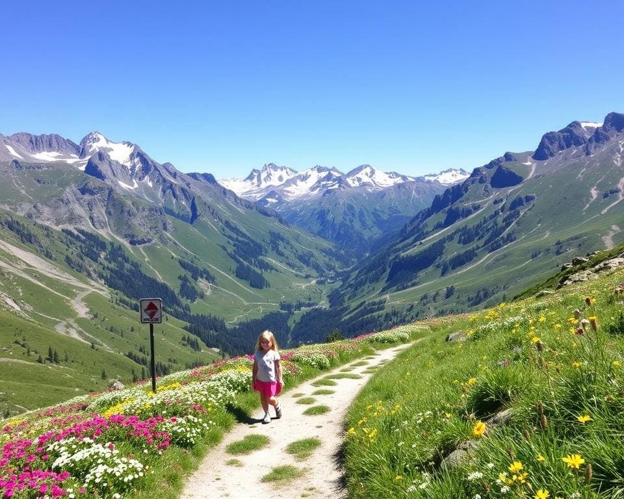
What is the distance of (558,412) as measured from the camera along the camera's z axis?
5.16m

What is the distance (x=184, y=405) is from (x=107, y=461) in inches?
194

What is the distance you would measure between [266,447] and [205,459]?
2094 mm

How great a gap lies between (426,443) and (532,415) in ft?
7.21

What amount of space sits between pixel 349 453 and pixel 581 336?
6232 mm

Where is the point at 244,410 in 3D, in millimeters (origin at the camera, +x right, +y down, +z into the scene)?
(-2833, 6775, 16125)

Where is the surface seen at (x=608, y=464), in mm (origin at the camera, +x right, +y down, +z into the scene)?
(2789, 2030, 3607)

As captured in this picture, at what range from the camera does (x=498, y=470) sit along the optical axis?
4.34m

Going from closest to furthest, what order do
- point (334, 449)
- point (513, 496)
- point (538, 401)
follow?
point (513, 496)
point (538, 401)
point (334, 449)

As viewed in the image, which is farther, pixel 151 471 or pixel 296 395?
pixel 296 395

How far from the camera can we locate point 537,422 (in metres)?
5.40

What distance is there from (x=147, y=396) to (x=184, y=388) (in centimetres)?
214

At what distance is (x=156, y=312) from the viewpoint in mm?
18984

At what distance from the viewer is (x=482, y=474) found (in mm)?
4402

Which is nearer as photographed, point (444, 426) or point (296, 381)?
point (444, 426)

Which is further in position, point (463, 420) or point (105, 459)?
point (105, 459)

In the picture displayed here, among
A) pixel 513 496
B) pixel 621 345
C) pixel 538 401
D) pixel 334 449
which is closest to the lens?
pixel 513 496

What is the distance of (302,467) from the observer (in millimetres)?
11156

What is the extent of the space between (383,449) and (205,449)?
698 centimetres

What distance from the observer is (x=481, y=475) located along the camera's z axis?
4.41m

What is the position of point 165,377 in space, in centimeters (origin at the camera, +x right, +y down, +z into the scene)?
(-1135, 994, 2966)

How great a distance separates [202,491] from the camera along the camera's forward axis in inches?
392

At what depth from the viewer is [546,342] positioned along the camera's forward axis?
8.81 metres
